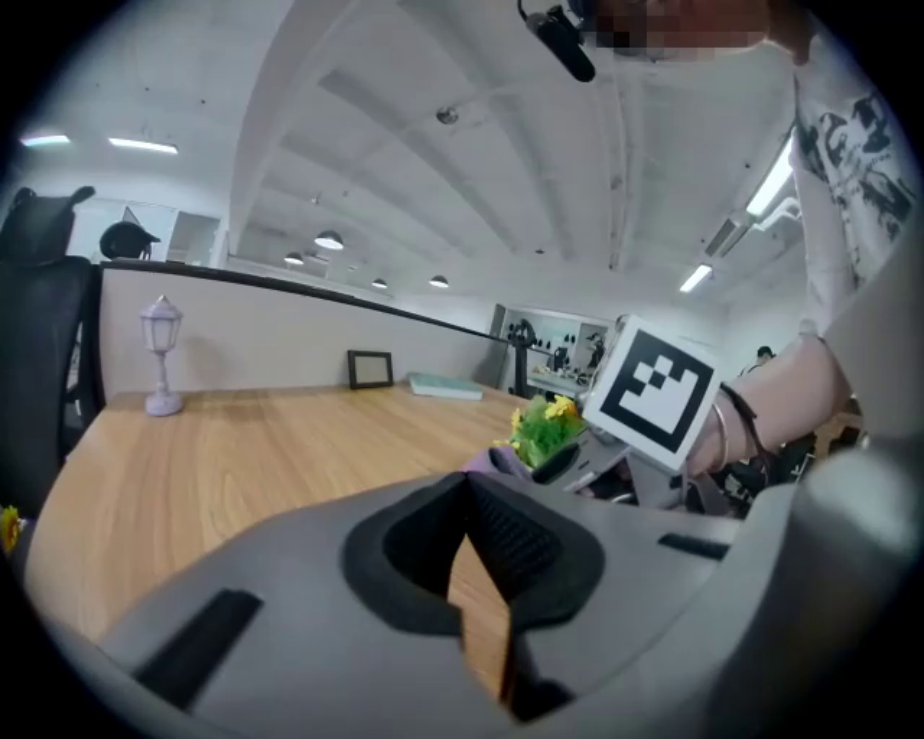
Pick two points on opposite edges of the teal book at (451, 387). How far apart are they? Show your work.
Actual span ≈ 25.0 cm
Opposite edges: (411, 383), (481, 391)
Span in the image = √((481 − 411)² + (391 − 383)²) = 70 px
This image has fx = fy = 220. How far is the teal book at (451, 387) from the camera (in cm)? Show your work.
Depth = focal length × actual span ÷ span in the image = 220 × 25.0 ÷ 70 = 78.6 cm
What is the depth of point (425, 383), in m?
0.721
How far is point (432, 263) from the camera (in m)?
6.169
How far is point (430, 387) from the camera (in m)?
0.693
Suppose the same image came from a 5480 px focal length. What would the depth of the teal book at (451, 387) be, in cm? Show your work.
Depth = focal length × actual span ÷ span in the image = 5480 × 25.0 ÷ 70 = 1957.1 cm
